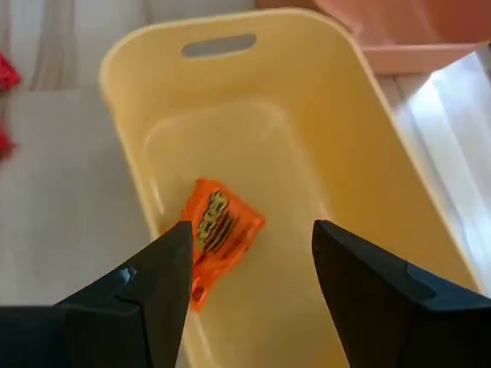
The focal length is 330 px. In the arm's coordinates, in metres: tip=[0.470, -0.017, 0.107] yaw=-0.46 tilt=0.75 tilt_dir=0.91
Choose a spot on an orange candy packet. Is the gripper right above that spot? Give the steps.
Orange candy packet: at (217, 240)
Where the gripper would land: (222, 269)
Offset right in the picture: about -0.002 m
Offset up in the picture: about 0.018 m
Picture right, in the arm's axes = (cos(yaw), sin(yaw)) = (cos(-0.46), sin(-0.46)) = (0.896, -0.444)
Picture up, in the arm's axes = (-sin(yaw), cos(yaw)) = (0.444, 0.896)
Move = offset right * picture right + offset up * picture up = -0.002 * (0.896, -0.444) + 0.018 * (0.444, 0.896) = (0.006, 0.017) m
Target = tip + move = (0.470, -0.017) + (0.006, 0.017) = (0.476, 0.000) m
Distance to move = sqrt(0.006^2 + 0.017^2) = 0.018 m
Lined up (within 0.02 m)? 0.018 < 0.02, so yes
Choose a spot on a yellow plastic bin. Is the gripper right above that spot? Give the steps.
Yellow plastic bin: at (161, 61)
Where the gripper would land: (222, 269)
Offset right in the picture: about -0.042 m
Offset up in the picture: about 0.107 m
Picture right, in the arm's axes = (cos(yaw), sin(yaw)) = (cos(-0.46), sin(-0.46)) = (0.896, -0.444)
Picture up, in the arm's axes = (-sin(yaw), cos(yaw)) = (0.444, 0.896)
Move = offset right * picture right + offset up * picture up = -0.042 * (0.896, -0.444) + 0.107 * (0.444, 0.896) = (0.010, 0.115) m
Target = tip + move = (0.470, -0.017) + (0.010, 0.115) = (0.480, 0.098) m
Distance to move = sqrt(0.010^2 + 0.115^2) = 0.115 m
Lined up (within 0.02 m)? 0.115 >= 0.02, so no
